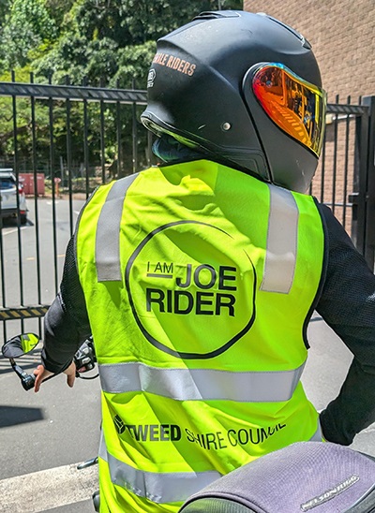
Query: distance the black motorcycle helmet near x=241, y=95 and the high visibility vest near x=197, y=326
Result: 1.4 feet
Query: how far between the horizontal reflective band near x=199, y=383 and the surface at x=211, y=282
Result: 0.5 feet
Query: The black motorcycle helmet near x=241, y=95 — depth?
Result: 4.8 feet
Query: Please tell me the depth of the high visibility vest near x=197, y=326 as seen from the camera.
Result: 4.5 feet
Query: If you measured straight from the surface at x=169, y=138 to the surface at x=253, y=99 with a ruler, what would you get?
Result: 0.6 feet
